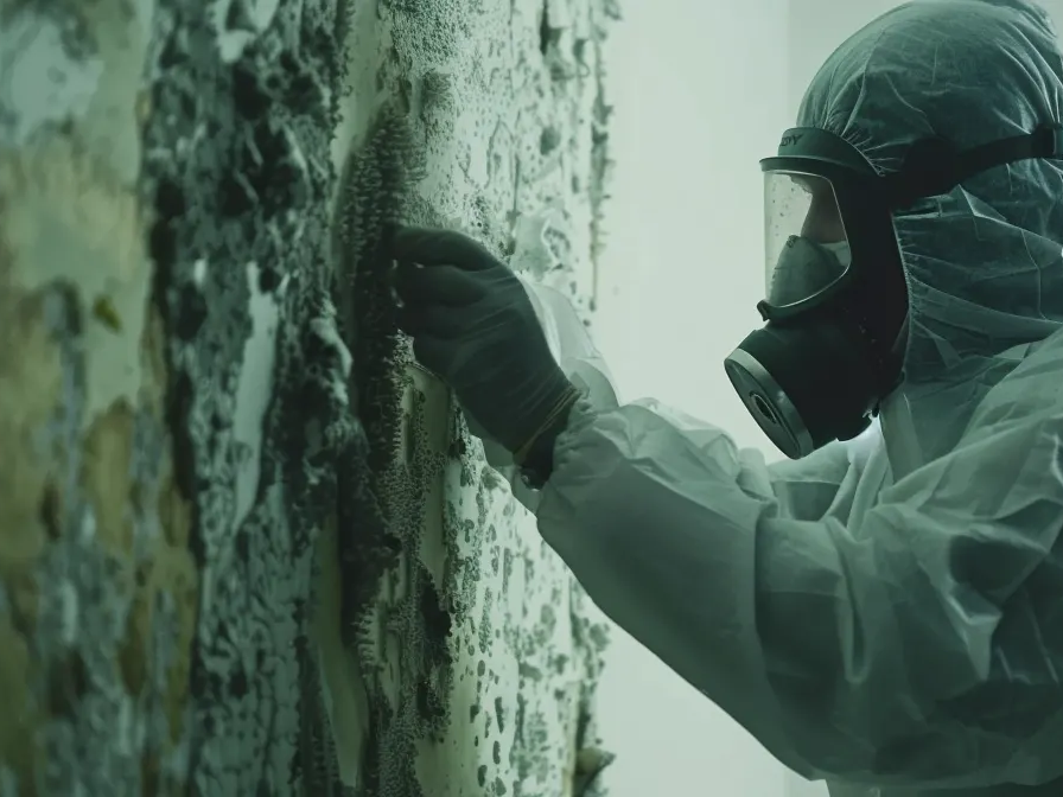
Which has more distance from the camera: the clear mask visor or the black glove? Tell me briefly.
It would be the clear mask visor.

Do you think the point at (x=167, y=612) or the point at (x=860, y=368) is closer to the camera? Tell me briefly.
It looks like the point at (x=167, y=612) is nearer.

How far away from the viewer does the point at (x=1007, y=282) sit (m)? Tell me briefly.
Roughly 1.27 m from the viewpoint.

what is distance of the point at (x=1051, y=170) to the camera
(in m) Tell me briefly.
It's about 1.29 m away.

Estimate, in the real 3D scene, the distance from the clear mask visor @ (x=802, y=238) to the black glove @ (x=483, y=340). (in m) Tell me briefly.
Around 0.40 m, point to point.

